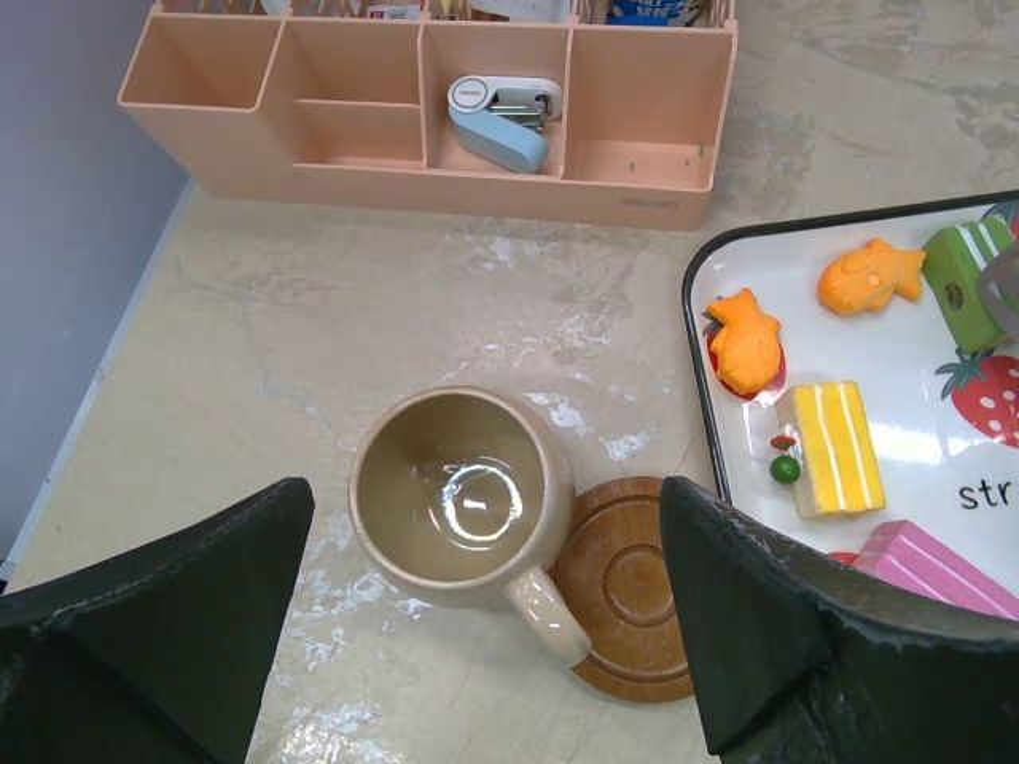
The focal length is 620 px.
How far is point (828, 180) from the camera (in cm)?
37.5
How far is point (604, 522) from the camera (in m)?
0.322
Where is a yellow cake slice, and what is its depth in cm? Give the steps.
Pixel: (839, 484)
Edge pixels: (816, 385), (843, 512)
Apparent size = sqrt((843 - 816)^2 + (512 - 385)^2) = 130 px
Physical size ≈ 6.3 cm
Depth = focal length * physical size / apparent size = 620 * 6.3 / 130 = 30.0 cm
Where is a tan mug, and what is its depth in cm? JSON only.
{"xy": [462, 478], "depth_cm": 33.3}
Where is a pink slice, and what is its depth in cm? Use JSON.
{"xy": [900, 556], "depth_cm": 28.2}
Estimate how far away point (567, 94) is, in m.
0.324
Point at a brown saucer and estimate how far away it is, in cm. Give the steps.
Pixel: (610, 576)
Edge pixels: (600, 485), (632, 699)
Apparent size = sqrt((632 - 600)^2 + (699 - 485)^2) = 216 px
Physical size ≈ 10.4 cm
Depth = focal length * physical size / apparent size = 620 * 10.4 / 216 = 29.9 cm
